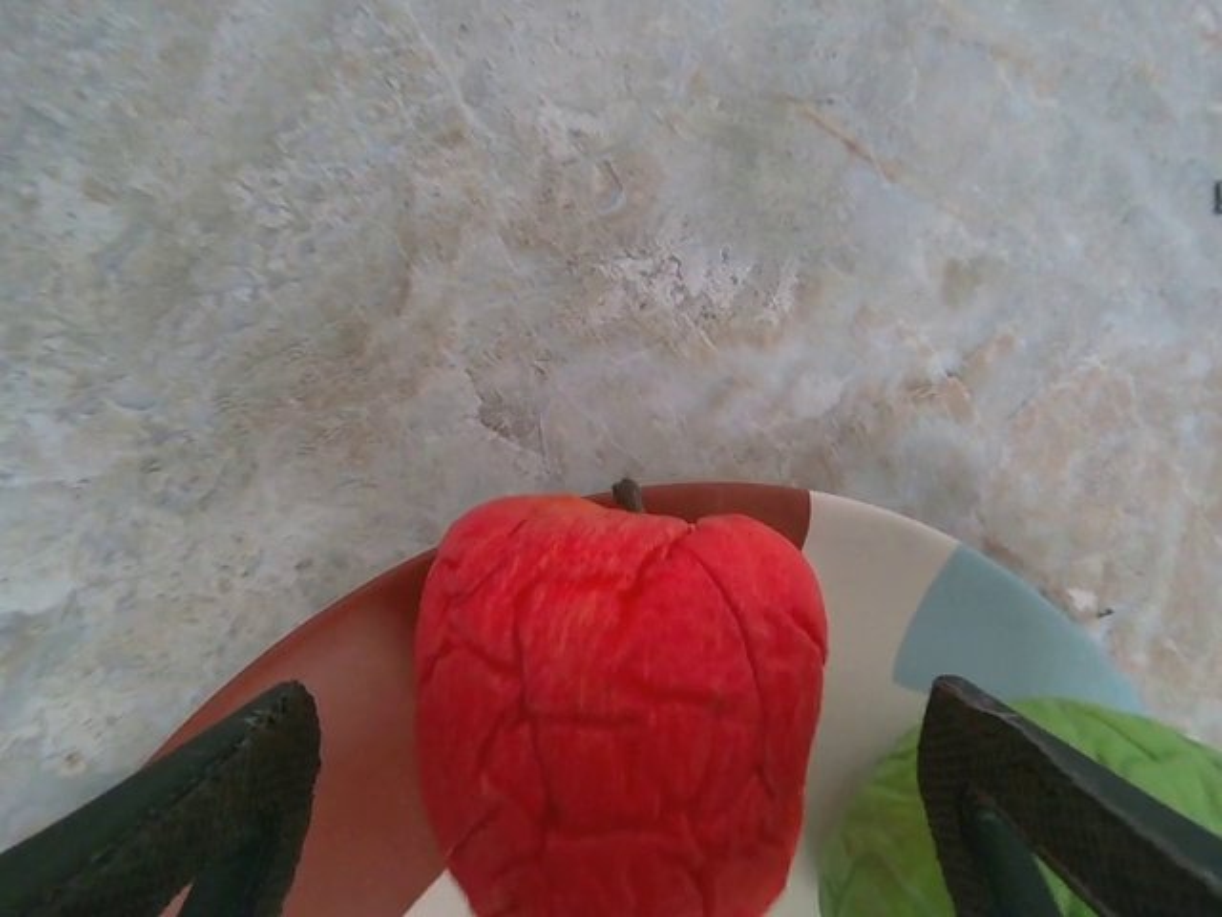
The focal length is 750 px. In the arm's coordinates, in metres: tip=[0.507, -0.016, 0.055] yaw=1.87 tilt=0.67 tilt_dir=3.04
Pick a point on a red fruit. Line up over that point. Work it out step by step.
Red fruit: pixel (621, 663)
Spot straight below the gripper: (619, 719)
Offset right in the picture ≈ -0.004 m
Offset up in the picture ≈ 0.008 m
Picture right, in the arm's axes = (cos(yaw), sin(yaw)) = (cos(1.87), sin(1.87)) = (-0.295, 0.956)
Picture up, in the arm's axes = (-sin(yaw), cos(yaw)) = (-0.956, -0.295)
Move = offset right * picture right + offset up * picture up = -0.004 * (-0.295, 0.956) + 0.008 * (-0.956, -0.295) = (-0.006, -0.006) m
New position = tip + move = (0.507, -0.016) + (-0.006, -0.006) = (0.501, -0.022) m
Distance to move = sqrt((-0.006)^2 + (-0.006)^2) = 0.008 m
Lined up before moving (within 0.02 m)? 0.008 < 0.02, so yes
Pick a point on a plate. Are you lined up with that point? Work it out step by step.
Plate: pixel (923, 610)
Spot straight below the gripper: (619, 719)
Offset right in the picture ≈ 0.078 m
Offset up in the picture ≈ 0.008 m
Picture right, in the arm's axes = (cos(yaw), sin(yaw)) = (cos(1.87), sin(1.87)) = (-0.295, 0.956)
Picture up, in the arm's axes = (-sin(yaw), cos(yaw)) = (-0.956, -0.295)
Move = offset right * picture right + offset up * picture up = 0.078 * (-0.295, 0.956) + 0.008 * (-0.956, -0.295) = (-0.031, 0.072) m
New position = tip + move = (0.507, -0.016) + (-0.031, 0.072) = (0.476, 0.056) m
Distance to move = sqrt((-0.031)^2 + 0.072^2) = 0.078 m
Lined up (within 0.02 m)? 0.078 >= 0.02, so no
